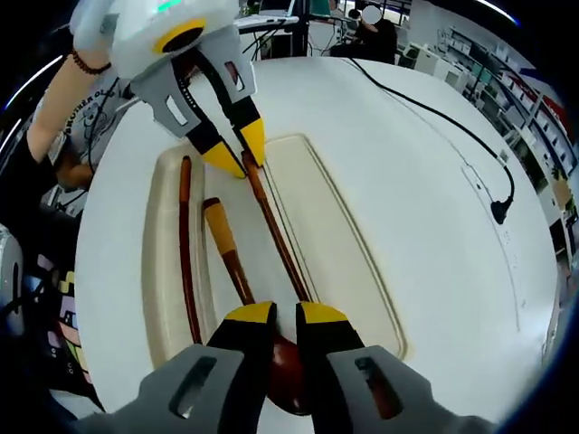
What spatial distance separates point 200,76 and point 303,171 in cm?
40.0

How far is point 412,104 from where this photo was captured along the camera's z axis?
26.6cm

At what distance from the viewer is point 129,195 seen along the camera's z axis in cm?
17.0

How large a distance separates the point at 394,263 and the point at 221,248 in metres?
0.14

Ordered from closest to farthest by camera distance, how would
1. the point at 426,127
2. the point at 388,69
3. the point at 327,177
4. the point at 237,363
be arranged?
1. the point at 237,363
2. the point at 327,177
3. the point at 426,127
4. the point at 388,69

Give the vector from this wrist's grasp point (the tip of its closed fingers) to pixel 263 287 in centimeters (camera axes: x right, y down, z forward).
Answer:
(-2.8, -0.4, 0.1)

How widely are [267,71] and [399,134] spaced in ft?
0.94

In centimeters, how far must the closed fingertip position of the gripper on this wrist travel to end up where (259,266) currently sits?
3.8

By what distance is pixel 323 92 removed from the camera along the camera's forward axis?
10.16 inches

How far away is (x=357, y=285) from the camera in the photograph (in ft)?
0.42

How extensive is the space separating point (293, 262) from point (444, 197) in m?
0.19

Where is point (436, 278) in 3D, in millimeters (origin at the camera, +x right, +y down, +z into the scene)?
(134, 55, 126)

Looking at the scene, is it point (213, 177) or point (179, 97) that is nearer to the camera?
point (179, 97)

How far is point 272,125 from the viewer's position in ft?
0.70

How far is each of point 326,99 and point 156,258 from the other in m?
0.30

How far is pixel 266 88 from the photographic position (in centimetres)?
26.7

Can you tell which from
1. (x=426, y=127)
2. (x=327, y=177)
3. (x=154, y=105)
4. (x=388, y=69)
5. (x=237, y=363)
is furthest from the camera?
(x=388, y=69)

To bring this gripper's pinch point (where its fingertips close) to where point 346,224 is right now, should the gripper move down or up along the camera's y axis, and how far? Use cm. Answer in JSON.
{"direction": "up", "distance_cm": 4.9}

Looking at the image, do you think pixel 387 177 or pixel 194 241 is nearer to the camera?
pixel 194 241

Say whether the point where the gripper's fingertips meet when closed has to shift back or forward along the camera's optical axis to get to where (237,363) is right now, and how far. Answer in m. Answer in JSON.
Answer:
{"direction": "back", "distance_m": 0.080}

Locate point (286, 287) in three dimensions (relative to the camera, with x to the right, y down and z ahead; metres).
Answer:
(0.000, 0.051, 0.129)

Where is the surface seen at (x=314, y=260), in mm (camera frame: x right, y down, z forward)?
(20, 33, 138)

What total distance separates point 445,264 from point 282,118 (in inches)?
9.69

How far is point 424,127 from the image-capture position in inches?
8.96

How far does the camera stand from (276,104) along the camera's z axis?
0.24 m

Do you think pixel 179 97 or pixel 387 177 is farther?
pixel 387 177

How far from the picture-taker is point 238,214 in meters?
0.16
